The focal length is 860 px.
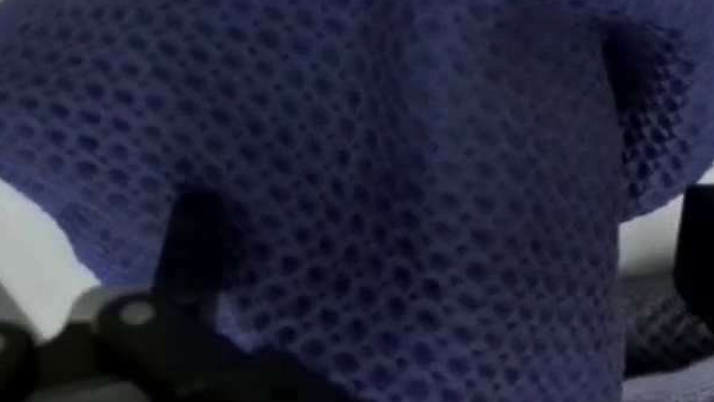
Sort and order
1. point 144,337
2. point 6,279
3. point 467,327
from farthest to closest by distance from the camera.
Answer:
point 6,279 → point 467,327 → point 144,337

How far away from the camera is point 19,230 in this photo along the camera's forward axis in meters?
0.21

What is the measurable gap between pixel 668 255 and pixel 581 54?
0.338 ft

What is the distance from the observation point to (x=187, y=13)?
152mm

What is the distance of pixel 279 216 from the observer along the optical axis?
0.499 feet

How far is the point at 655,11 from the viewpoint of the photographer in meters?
0.15

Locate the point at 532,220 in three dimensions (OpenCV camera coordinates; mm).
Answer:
(29, 3, 149)

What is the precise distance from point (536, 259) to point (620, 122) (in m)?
0.04

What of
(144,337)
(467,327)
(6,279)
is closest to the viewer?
(144,337)

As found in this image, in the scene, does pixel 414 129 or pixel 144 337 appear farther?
pixel 414 129

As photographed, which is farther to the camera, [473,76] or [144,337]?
[473,76]

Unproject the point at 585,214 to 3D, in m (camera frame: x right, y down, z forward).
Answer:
(0.040, 0.002, 0.156)

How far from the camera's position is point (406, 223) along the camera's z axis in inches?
5.80

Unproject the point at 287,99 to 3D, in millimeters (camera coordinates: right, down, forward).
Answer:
(-12, -18, 152)

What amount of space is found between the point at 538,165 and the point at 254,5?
0.187ft

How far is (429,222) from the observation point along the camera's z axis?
0.15m

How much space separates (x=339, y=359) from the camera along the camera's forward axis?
147mm

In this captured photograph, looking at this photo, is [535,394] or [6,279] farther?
[6,279]

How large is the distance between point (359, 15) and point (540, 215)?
0.05 m

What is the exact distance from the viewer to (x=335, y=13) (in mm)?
149

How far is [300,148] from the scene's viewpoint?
5.98 inches

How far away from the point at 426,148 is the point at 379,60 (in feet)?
0.06
